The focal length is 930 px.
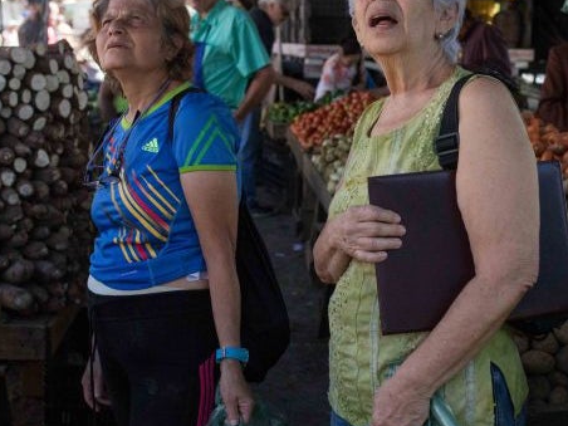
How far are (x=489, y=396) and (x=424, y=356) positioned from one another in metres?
0.20

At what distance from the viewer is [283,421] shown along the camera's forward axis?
9.37ft

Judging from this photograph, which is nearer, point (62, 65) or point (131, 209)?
point (131, 209)

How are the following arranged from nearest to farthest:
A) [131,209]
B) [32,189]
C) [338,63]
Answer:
[131,209]
[32,189]
[338,63]

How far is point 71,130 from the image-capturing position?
4.92 meters

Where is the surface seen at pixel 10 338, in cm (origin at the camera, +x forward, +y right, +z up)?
(397, -113, -52)

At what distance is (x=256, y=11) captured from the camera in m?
9.56

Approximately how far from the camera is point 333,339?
2.18 metres

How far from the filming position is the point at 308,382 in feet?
17.3

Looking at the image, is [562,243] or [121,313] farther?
[121,313]

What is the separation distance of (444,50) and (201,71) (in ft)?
15.2

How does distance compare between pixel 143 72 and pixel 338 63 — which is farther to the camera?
pixel 338 63

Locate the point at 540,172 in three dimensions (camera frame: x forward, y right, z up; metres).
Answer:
(1.96, 0.55, 0.09)

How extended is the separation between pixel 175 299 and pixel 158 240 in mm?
174

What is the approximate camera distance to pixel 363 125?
228 cm

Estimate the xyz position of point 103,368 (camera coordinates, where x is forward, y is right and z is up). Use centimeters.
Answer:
(281, -53, -46)

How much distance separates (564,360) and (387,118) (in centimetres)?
123

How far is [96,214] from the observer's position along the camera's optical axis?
8.98ft

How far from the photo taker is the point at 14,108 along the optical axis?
14.4 ft

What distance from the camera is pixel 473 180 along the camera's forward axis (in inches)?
70.4

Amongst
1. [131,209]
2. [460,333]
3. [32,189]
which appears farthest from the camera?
[32,189]

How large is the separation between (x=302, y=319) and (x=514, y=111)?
4.61m

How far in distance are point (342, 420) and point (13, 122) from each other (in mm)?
2722
